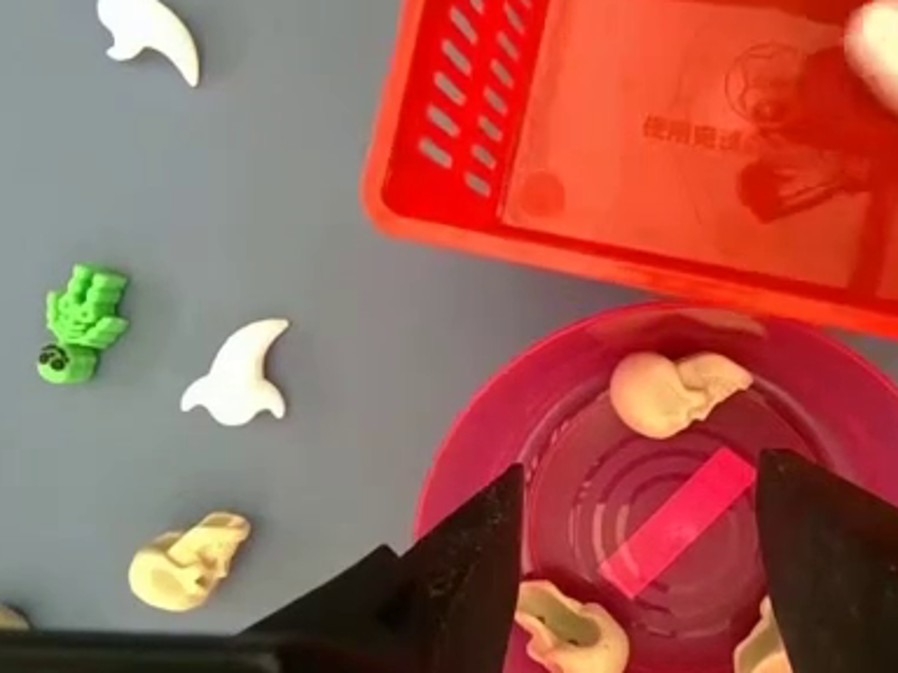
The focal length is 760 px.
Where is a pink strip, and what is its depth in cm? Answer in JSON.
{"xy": [723, 475], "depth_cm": 19.8}
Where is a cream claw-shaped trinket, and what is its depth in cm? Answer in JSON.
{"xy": [578, 639], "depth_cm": 19.1}
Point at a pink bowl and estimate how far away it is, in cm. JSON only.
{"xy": [821, 407], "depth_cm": 18.5}
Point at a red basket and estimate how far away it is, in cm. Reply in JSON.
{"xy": [641, 139], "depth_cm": 19.9}
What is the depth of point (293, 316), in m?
0.21
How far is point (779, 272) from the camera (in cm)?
19.6
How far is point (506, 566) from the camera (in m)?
0.09
